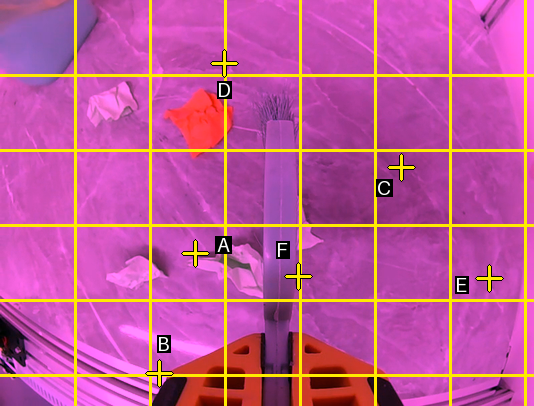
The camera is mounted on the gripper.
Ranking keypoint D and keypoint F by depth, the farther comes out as keypoint D.
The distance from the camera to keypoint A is 284 millimeters.
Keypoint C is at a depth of 291 millimeters.
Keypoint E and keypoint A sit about 358 millimeters from each other.
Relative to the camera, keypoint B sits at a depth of 263 millimeters.
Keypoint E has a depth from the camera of 264 millimeters.
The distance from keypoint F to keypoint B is 204 millimeters.
